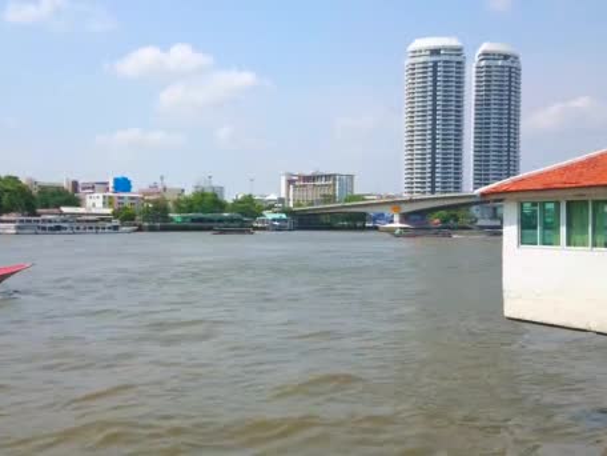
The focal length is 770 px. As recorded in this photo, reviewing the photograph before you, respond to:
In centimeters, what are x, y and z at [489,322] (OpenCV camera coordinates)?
(592, 300, 2475)

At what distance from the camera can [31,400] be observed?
14.8 meters

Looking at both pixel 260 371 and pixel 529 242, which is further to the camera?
pixel 260 371

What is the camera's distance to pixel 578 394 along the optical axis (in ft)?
50.3

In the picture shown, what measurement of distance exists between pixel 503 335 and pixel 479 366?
13.9 feet

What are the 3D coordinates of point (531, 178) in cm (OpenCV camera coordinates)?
(349, -76, 1187)

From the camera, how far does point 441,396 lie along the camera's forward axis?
602 inches

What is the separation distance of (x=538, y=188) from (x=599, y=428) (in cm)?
458

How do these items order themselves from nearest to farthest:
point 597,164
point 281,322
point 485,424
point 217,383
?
point 597,164, point 485,424, point 217,383, point 281,322

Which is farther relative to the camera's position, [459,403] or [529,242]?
[459,403]

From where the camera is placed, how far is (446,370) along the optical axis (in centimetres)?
1770

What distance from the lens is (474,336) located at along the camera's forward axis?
22.1 m

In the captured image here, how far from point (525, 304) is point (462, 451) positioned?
251cm

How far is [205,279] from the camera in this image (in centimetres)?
4034

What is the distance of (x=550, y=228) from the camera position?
11437 millimetres

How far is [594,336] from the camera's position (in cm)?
2161

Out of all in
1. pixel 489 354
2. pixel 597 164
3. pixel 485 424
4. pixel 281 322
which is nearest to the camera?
pixel 597 164

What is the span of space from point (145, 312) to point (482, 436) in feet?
56.2

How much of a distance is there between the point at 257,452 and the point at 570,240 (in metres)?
5.69

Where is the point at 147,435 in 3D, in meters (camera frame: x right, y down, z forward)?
(-2.60, 3.44, 12.77)

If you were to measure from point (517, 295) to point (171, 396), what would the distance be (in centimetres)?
711

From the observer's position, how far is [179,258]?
193ft
